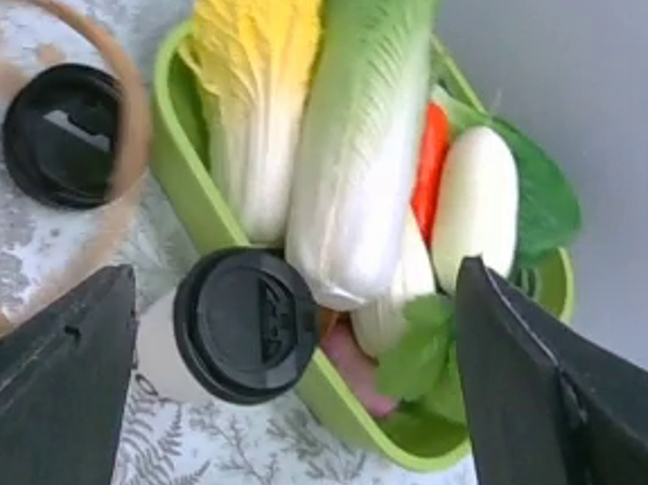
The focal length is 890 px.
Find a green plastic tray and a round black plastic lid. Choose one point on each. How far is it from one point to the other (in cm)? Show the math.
Green plastic tray: pixel (416, 441), depth ≈ 61.8 cm
Round black plastic lid: pixel (59, 127), depth ≈ 56.9 cm
Difference in the image plane ≈ 31.9 cm
Depth difference = 61.8 − 56.9 = 4.9 cm
Total distance = √(difference in the image plane² + depth difference²) = √(31.9² + 4.9²) = 32.3 cm
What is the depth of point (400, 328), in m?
0.58
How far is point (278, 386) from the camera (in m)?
0.50
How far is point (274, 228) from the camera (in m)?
0.59
